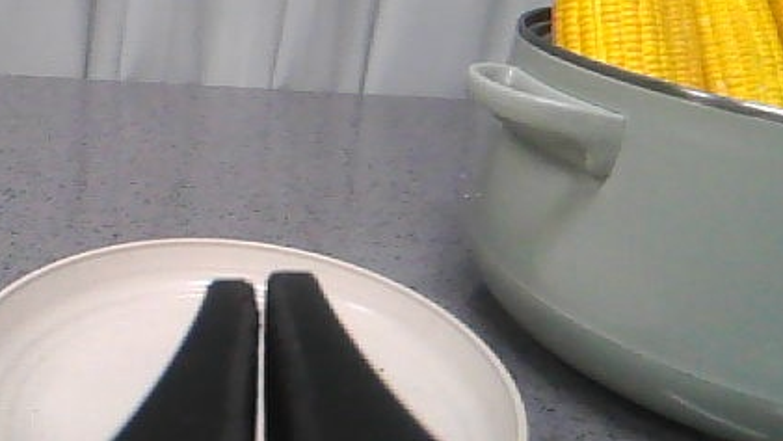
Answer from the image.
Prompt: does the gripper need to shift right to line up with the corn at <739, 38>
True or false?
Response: true

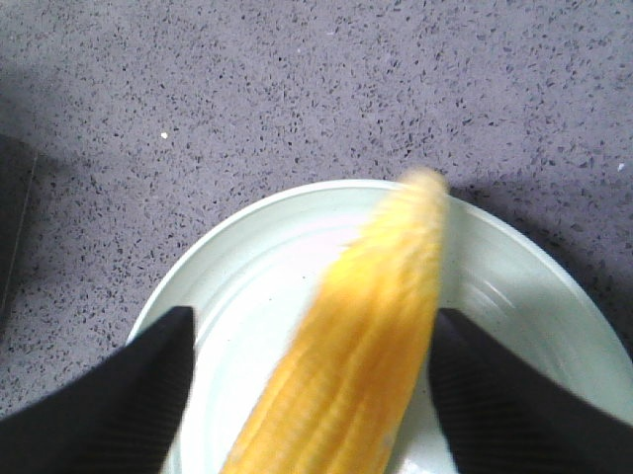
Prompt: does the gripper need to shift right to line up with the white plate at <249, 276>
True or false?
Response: false

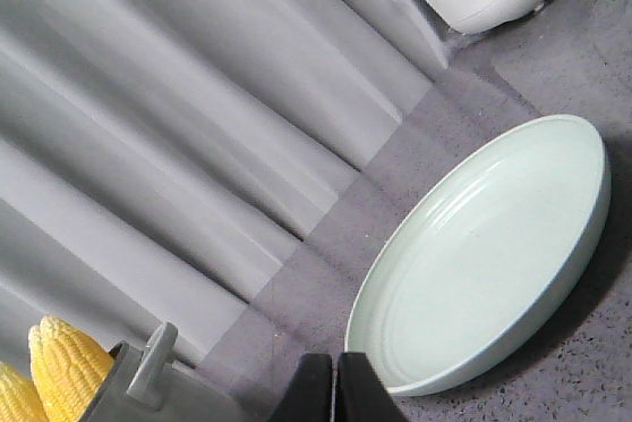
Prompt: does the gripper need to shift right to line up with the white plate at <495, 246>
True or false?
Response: true

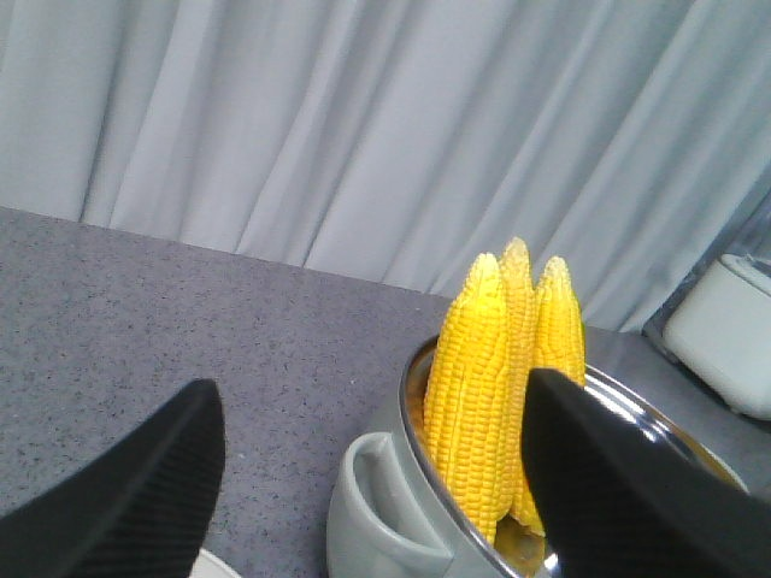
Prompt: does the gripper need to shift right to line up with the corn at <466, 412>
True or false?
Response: true

